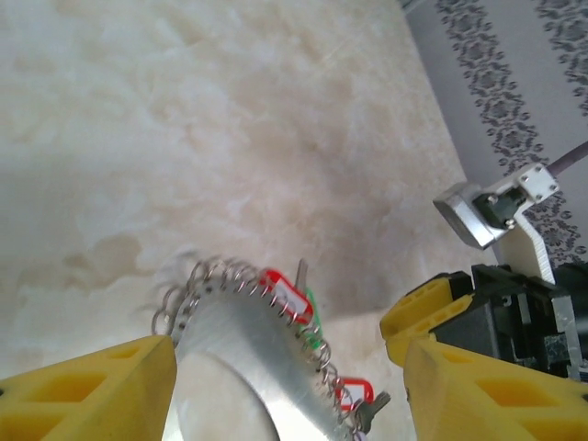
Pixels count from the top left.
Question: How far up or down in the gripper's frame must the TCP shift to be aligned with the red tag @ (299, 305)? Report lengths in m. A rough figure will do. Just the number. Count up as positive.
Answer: -0.10

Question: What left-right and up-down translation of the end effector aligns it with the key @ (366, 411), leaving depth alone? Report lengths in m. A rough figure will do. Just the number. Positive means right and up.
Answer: 0.06, -0.19

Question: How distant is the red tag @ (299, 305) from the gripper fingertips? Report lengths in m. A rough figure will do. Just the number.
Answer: 0.18

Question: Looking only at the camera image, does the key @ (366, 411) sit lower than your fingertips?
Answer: yes

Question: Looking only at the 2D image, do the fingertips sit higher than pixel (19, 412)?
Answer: yes

